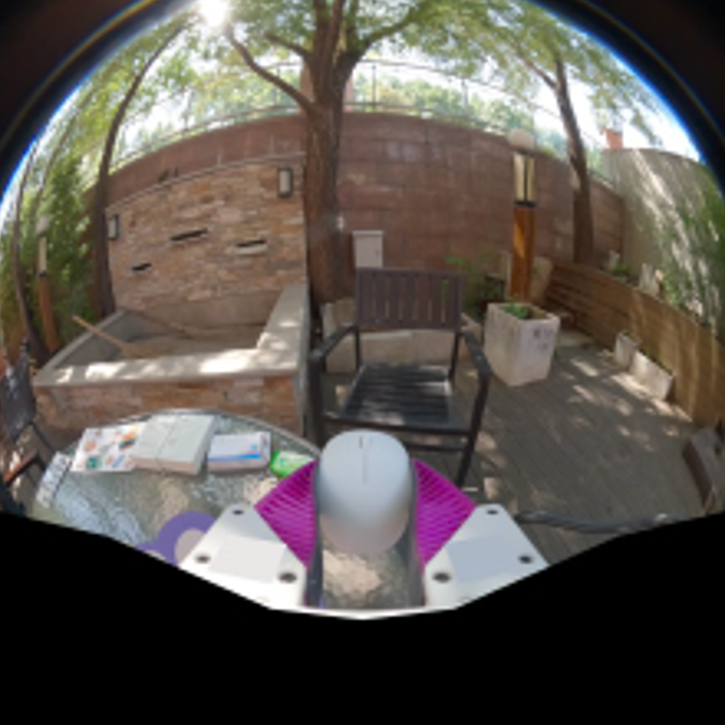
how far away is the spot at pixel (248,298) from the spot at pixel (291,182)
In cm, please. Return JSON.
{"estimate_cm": 129.4}
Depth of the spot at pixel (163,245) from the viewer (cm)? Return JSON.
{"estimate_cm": 240.7}
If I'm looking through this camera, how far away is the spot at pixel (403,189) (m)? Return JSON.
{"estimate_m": 2.825}
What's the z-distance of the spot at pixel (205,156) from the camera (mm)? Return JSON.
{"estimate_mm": 2276}
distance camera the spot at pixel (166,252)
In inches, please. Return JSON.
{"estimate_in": 96.5}
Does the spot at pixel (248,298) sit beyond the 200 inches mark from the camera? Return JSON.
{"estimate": false}
